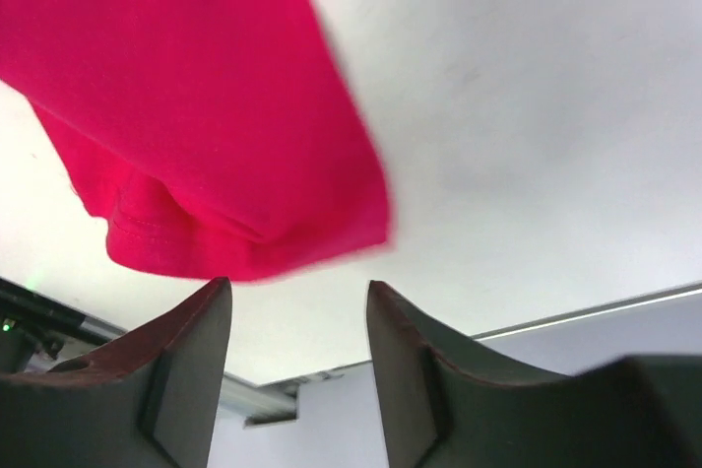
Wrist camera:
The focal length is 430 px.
How far in front of the end effector tip, along its axis, is the red cloth @ 185,93? (in m)
0.062

Gripper aimed at the red cloth @ 185,93, within 0.04 metres? Return a boolean.
False

